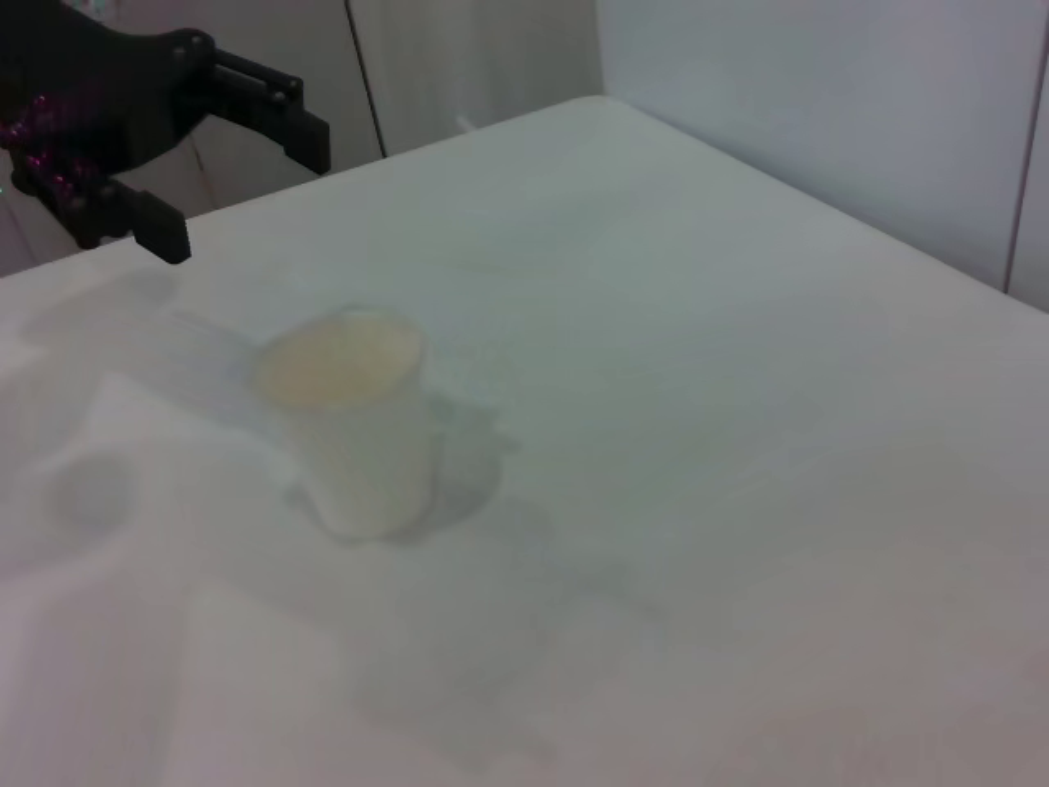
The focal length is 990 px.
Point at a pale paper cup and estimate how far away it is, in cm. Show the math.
Pixel: (377, 409)
Edges: (297, 455), (422, 393)
Span in pixels = √((422 − 297)² + (455 − 393)²) = 140 px
Real span ≈ 5.9 cm
Distance from the camera = focal length × real span ÷ span in pixels = 990 × 5.9 ÷ 140 = 41.7 cm
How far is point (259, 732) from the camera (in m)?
0.369
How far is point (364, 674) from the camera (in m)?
0.385
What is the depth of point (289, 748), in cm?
36.2
